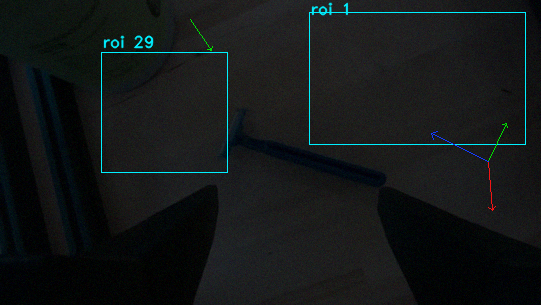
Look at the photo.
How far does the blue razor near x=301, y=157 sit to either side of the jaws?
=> 1.1 centimetres to the right.
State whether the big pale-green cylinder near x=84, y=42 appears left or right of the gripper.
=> Left.
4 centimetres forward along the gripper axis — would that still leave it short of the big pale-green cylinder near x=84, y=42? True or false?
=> True.
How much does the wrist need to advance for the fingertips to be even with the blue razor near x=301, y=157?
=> 9.1 centimetres.
